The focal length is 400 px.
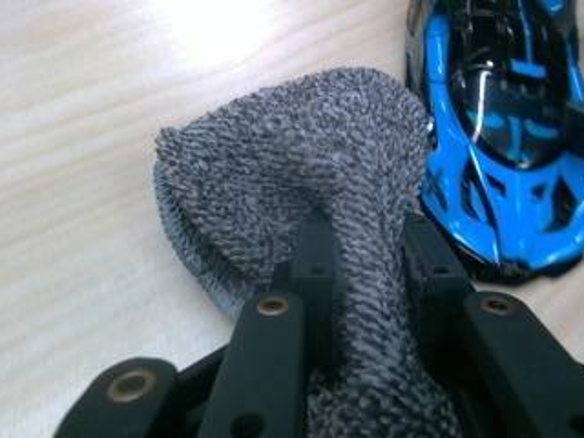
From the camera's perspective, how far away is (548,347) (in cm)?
5.4

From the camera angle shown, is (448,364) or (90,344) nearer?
(448,364)

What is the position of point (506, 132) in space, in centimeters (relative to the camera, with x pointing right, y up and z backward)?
(7.0, 2.8, -12.4)

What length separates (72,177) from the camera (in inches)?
5.49

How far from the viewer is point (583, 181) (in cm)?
11.7

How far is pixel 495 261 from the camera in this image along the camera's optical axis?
115mm

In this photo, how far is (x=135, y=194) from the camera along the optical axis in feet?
0.451

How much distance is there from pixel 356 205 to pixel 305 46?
0.113 metres

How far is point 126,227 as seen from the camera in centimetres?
13.2

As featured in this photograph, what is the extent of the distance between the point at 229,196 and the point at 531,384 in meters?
0.071

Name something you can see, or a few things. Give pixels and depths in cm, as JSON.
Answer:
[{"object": "grey knitted cloth", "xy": [303, 172], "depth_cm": 8.9}]

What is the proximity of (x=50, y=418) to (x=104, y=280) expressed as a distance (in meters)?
0.038

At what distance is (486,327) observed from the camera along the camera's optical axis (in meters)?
0.060

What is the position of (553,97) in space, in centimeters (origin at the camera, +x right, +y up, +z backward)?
(8.8, 4.1, -12.6)

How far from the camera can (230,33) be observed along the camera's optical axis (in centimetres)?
17.2

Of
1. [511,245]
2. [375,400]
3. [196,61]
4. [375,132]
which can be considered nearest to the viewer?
[375,400]

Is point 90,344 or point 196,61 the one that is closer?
point 90,344
